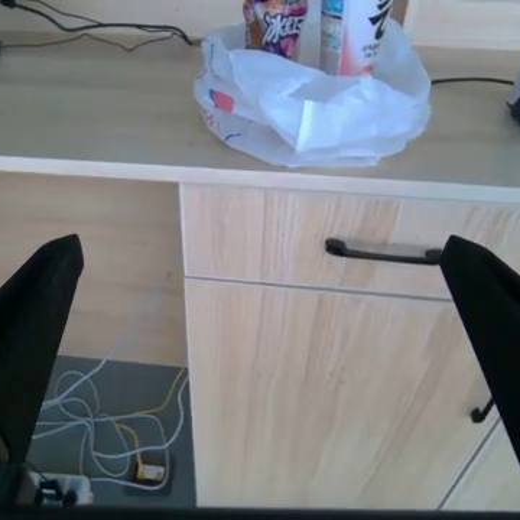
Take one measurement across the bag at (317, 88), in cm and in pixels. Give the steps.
Actual size ≈ 21.8 cm
Edges: (194, 91), (429, 86)
Size in the image = sqrt((429 - 194)^2 + (91 - 86)^2) = 235 px
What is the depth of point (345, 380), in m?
0.602
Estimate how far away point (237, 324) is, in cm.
56.0
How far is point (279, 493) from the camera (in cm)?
80.1
